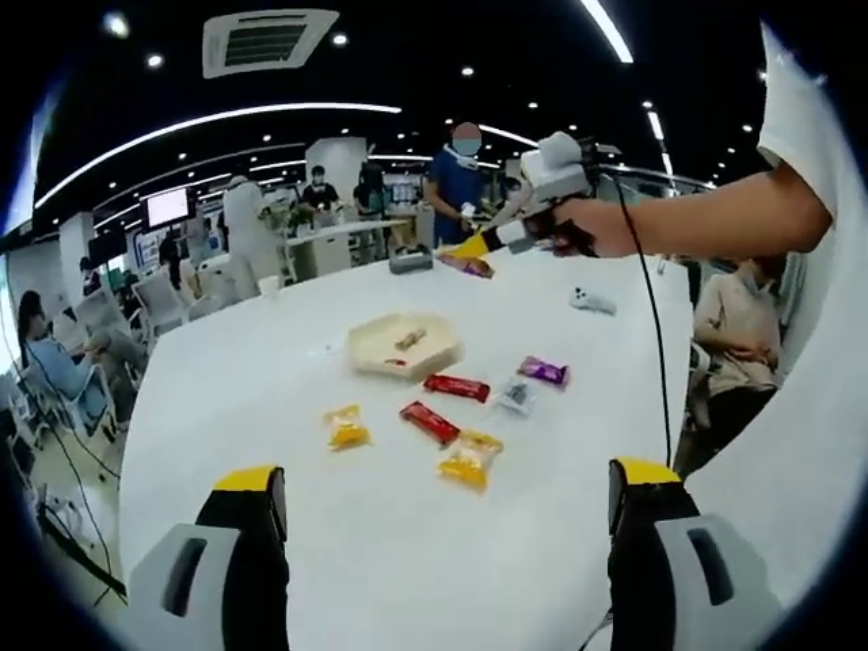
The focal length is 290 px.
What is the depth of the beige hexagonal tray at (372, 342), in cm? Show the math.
True span ≈ 20.7 cm
Edge pixels: (347, 347), (461, 347)
Span in the image = 461 − 347 = 114 px
Depth = focal length × true span ÷ span in the image = 290 × 20.7 ÷ 114 = 52.7 cm
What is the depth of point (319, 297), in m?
0.837
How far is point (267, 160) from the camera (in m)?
4.608
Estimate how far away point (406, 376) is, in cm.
45.6
